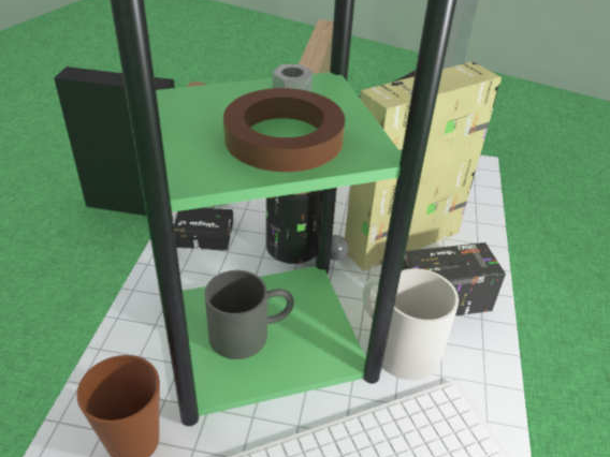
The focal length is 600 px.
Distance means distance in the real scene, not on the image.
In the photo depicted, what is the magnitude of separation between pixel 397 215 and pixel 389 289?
0.329 feet

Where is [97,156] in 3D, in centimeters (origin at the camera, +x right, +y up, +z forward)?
(-66.8, 23.3, 191.4)

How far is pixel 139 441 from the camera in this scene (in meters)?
0.623

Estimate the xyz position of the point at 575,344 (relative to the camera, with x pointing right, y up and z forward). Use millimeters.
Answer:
(757, -327, 1691)

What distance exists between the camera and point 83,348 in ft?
5.271

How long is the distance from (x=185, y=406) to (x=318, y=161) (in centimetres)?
32.4

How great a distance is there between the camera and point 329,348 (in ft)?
2.551

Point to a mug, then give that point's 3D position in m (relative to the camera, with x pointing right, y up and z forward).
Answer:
(414, 336), at (0.128, -0.127, 0.705)

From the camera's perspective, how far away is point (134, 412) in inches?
27.10

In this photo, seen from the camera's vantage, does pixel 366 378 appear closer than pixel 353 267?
Yes

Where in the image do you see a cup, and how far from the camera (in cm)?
(120, 399), 67.1 cm

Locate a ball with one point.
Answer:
(338, 248)

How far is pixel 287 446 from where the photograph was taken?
663 millimetres

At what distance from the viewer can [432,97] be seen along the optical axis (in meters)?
0.498

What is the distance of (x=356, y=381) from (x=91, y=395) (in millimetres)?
317

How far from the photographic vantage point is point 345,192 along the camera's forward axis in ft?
3.478

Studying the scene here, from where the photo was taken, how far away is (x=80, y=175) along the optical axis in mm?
1980

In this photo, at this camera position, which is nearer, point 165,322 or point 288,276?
point 165,322

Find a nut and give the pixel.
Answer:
(292, 77)

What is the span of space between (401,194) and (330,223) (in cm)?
27.6

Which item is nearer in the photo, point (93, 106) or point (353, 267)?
point (353, 267)
